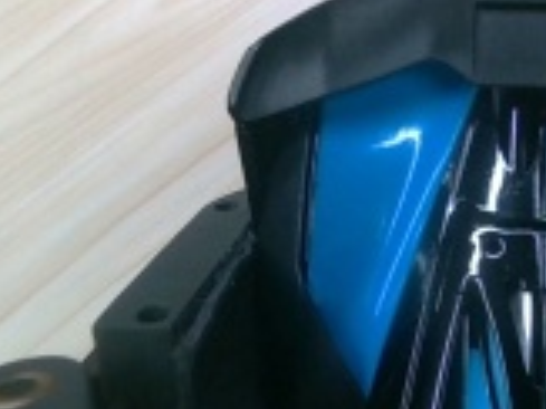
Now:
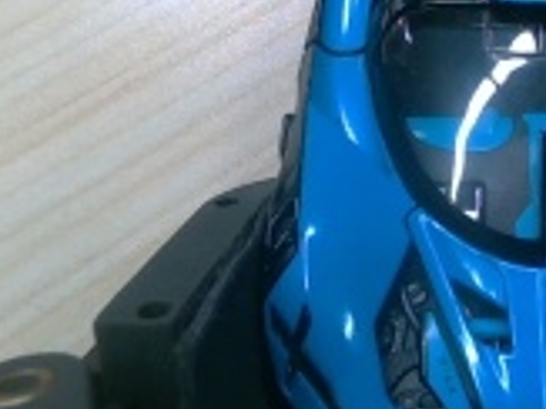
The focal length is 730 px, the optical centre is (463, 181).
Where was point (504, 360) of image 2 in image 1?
out of view
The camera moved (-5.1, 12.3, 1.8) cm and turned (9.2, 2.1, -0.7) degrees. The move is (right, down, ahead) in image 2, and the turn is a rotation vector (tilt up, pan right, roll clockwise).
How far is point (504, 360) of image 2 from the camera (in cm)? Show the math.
Same point in image 1: out of view, so can't triangulate
Depth by eye ≈ 7.2 cm
